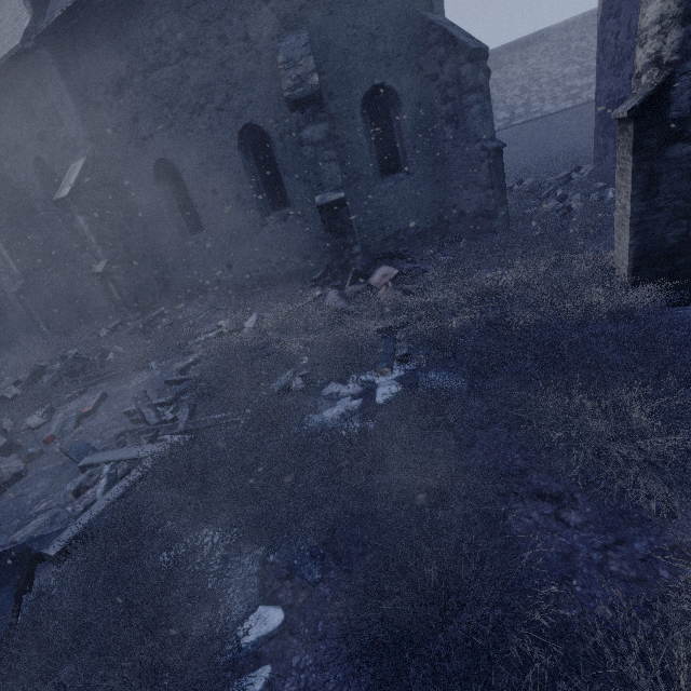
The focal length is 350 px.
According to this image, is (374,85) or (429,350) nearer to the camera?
(429,350)

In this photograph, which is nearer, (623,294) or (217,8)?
(623,294)

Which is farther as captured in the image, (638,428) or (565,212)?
(565,212)

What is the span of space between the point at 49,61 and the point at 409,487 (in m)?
12.4

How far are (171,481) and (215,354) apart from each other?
3463 millimetres

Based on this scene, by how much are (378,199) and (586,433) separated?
7.26m

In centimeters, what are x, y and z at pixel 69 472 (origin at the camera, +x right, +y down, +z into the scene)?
(-361, 166, 452)

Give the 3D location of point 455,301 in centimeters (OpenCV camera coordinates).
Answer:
(174, -69, 547)

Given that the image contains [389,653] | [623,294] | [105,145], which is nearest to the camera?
[389,653]

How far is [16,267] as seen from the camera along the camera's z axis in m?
10.9

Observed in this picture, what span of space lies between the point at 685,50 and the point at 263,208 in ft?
25.5

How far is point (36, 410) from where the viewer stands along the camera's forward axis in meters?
6.57

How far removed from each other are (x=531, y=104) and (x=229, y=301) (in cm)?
3006

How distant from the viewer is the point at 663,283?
13.6 ft

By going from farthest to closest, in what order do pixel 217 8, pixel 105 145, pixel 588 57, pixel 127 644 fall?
pixel 588 57
pixel 105 145
pixel 217 8
pixel 127 644

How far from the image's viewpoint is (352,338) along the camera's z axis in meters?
5.07

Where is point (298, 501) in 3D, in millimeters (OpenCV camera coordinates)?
(-366, 1215, 2691)

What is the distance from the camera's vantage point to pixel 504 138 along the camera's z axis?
2780 centimetres

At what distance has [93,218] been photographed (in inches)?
354

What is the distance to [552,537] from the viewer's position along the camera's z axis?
2287mm

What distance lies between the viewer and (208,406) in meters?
4.59

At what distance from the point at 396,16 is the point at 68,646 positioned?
10.6m

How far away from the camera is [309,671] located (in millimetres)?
1999
